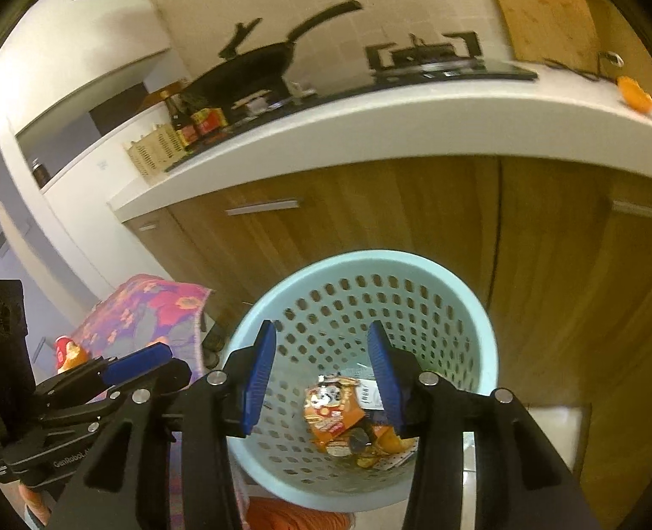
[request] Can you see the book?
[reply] no
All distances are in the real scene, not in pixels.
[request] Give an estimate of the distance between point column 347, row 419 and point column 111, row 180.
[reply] roughly 0.962 meters
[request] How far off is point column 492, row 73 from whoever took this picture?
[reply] roughly 0.171 meters
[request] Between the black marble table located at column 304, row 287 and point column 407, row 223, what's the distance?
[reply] The camera can't see the black marble table from here.
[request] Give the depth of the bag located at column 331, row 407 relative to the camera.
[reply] roughly 0.310 meters
